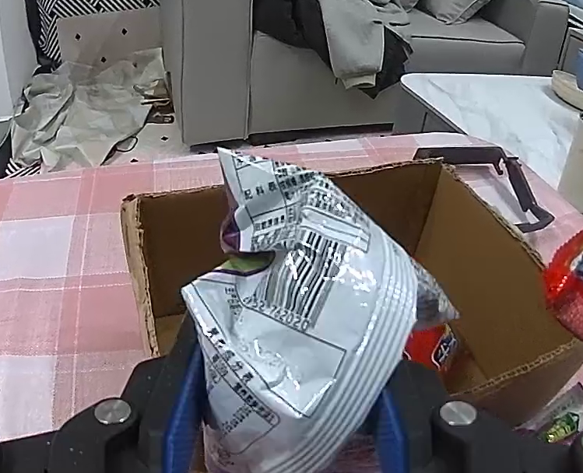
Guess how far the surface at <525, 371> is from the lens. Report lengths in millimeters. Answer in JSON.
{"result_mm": 175}
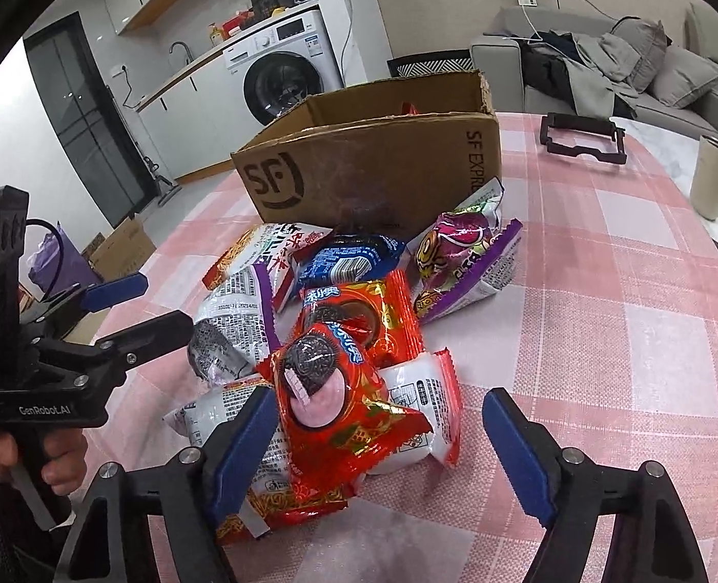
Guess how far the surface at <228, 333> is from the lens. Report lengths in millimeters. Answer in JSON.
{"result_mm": 163}
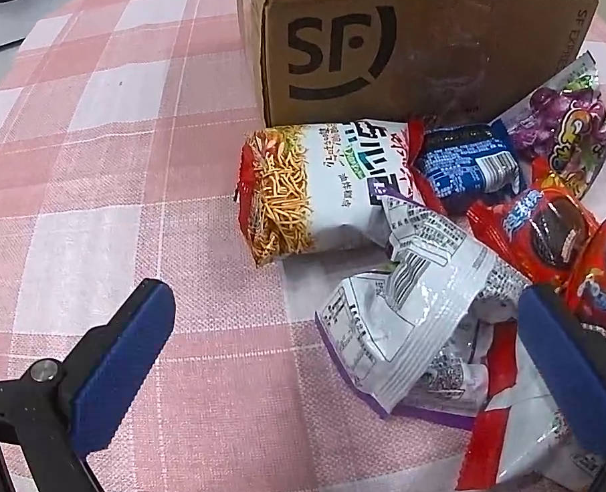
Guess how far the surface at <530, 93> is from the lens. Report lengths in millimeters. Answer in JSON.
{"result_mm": 220}
